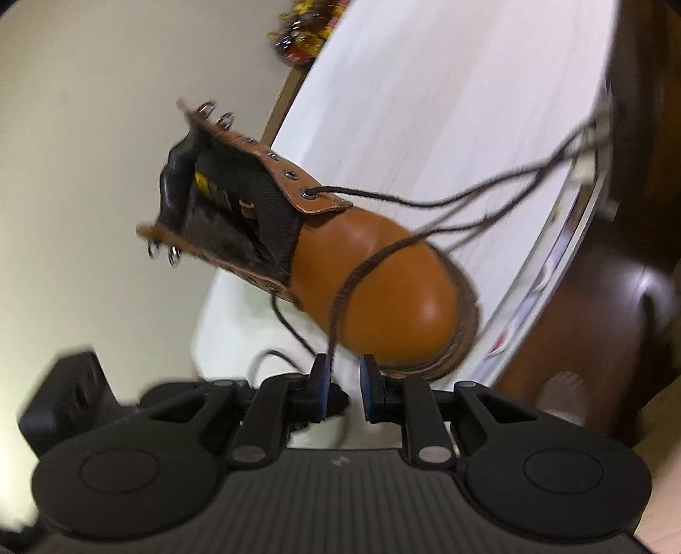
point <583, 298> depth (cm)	63.1
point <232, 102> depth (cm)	150.0
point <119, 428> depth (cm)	5.5
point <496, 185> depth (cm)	19.9
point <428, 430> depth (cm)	6.4
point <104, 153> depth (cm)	118.2
